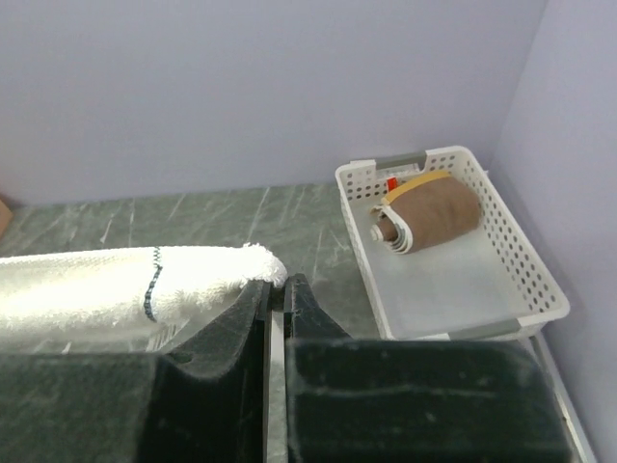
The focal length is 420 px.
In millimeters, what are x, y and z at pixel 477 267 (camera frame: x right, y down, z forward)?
(240, 51, 598)

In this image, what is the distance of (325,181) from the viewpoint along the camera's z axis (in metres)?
0.730

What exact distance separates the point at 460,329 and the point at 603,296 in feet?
0.519

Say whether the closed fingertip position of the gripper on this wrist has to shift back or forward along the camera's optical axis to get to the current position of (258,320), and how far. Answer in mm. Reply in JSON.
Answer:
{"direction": "back", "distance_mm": 52}

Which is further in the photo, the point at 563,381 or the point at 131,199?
the point at 131,199

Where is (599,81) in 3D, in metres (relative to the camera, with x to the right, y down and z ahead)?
(0.300, -0.155, 0.433)

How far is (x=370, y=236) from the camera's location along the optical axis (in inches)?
25.47

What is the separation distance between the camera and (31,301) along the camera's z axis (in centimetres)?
15.0

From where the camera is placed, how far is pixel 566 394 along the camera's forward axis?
50.9 centimetres

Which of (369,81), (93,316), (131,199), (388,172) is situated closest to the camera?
(93,316)

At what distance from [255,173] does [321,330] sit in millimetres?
643

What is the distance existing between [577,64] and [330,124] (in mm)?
321

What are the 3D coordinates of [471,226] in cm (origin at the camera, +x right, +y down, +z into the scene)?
(24.0, -0.8, 61.8)

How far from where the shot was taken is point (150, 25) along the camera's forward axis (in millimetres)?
510

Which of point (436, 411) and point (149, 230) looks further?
point (149, 230)

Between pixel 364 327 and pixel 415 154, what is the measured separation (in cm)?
27.2

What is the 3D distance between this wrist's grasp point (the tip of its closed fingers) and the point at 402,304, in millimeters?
452

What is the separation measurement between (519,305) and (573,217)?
0.131 m

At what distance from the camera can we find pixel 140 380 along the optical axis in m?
0.033

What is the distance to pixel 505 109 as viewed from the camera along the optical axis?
2.082 feet

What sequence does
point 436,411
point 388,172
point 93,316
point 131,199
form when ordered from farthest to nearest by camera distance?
point 131,199
point 388,172
point 93,316
point 436,411

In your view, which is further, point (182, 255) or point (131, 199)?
point (131, 199)

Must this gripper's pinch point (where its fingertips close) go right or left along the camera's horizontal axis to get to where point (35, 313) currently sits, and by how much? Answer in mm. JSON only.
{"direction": "left", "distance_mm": 92}

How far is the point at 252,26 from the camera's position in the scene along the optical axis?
51.8cm

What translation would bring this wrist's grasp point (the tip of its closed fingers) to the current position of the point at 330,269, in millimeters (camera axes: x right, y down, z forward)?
(40, 38, 468)

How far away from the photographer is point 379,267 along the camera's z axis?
61.1 centimetres

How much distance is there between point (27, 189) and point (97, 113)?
23.8 centimetres
